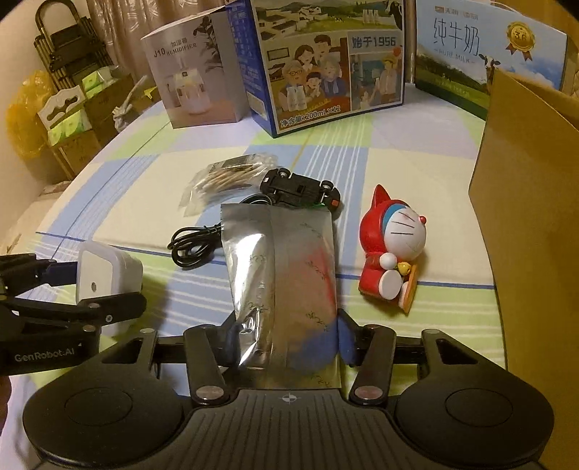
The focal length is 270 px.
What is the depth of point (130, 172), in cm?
34.1
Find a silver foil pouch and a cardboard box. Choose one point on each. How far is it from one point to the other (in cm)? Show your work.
Silver foil pouch: at (278, 250), depth: about 13.7 cm
Cardboard box: at (318, 61), depth: about 26.6 cm
Gap in the image plane: about 23.0 cm
Depth gap = 26.6 - 13.7 = 12.9 cm
Straight-line distance = sqrt(gap in the image plane^2 + depth gap^2) = sqrt(23.0^2 + 12.9^2) = 26.4 cm
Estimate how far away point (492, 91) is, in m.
0.139
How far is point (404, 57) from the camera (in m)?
0.292
